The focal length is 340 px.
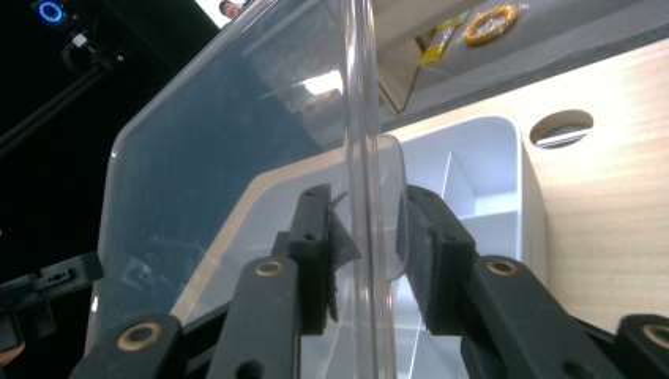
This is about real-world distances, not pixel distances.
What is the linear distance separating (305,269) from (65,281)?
319 mm

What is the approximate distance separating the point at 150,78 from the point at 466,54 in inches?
58.44

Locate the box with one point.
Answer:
[529, 198]

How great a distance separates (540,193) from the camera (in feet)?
0.845

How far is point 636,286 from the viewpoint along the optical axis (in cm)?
20.1

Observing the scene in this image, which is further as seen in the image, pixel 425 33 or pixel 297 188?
pixel 425 33

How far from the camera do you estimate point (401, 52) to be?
6.105ft

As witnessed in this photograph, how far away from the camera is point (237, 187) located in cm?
21.3

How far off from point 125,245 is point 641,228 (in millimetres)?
376

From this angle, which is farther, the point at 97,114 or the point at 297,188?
the point at 97,114

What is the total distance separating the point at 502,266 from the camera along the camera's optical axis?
71 millimetres

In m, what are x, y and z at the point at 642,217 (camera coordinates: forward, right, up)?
(0.222, 0.201, -0.018)

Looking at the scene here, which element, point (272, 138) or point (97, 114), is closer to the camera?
point (272, 138)

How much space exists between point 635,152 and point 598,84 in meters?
0.094

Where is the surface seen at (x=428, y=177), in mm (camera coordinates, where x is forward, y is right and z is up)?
(314, 87, 11)

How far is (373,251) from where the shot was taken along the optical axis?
0.278 feet

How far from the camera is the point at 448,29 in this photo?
2046 millimetres

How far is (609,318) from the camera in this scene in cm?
19.9
